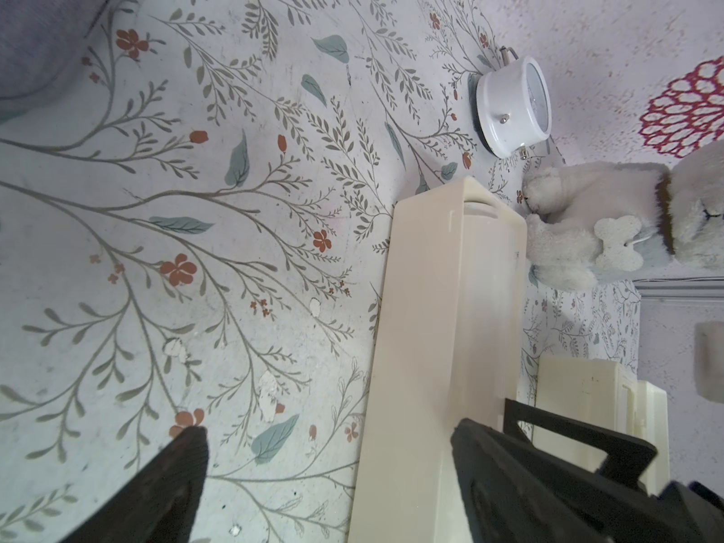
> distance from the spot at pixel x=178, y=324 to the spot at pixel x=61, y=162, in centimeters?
8.2 cm
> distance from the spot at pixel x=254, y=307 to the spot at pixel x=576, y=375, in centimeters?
38.8 cm
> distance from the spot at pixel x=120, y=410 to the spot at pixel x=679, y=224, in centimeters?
43.4 cm
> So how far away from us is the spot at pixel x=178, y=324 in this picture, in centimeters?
14.5 cm
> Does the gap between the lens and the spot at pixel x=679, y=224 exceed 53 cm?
no
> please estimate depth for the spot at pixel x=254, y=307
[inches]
7.0 in
